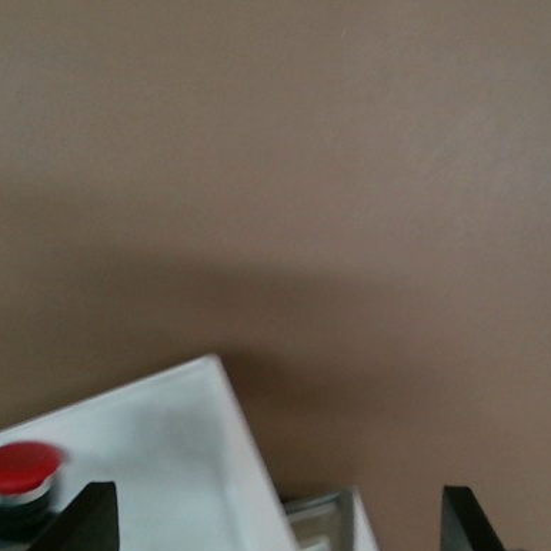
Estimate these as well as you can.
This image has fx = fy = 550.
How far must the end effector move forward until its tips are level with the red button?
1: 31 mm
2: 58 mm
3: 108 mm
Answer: 3: 108 mm
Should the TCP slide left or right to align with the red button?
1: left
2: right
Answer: 1: left
